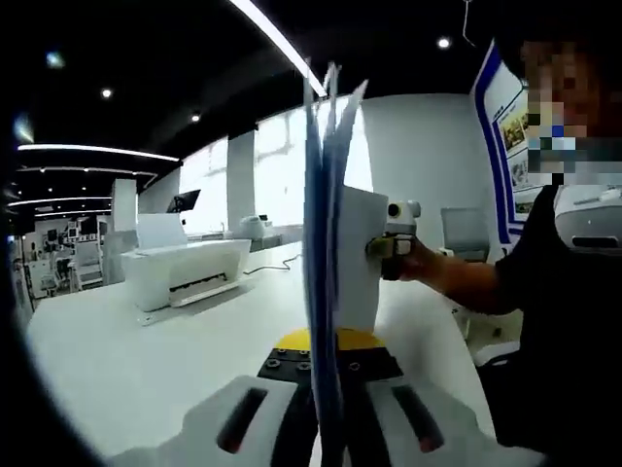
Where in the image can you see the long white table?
(126, 360)

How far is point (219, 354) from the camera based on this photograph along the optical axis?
240mm

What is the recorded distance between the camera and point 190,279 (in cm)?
50.2

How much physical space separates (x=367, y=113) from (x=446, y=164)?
1.209 metres

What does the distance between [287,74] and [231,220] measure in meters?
2.435

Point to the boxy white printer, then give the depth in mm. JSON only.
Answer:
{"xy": [185, 272], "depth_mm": 467}

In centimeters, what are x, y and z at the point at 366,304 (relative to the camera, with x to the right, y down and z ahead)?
(5.5, 9.3, 25.5)

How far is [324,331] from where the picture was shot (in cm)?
6.8

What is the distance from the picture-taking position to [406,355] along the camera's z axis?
0.734 ft

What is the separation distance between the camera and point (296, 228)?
9.098 ft

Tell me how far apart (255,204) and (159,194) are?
3653 mm

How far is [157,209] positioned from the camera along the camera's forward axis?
4.145 m

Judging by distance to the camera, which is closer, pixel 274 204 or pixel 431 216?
pixel 431 216

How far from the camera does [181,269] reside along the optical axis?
0.446 m

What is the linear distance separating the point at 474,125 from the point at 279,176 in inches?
111.64

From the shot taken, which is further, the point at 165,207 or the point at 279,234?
the point at 165,207

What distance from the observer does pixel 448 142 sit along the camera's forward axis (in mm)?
1995

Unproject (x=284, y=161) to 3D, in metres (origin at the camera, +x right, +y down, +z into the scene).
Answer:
(-0.601, -1.043, 2.827)

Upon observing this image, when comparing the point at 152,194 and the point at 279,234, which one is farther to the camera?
the point at 152,194

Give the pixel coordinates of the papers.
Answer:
[330,253]
